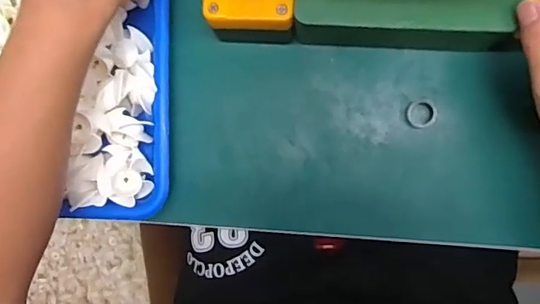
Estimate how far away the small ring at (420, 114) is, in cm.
38.8
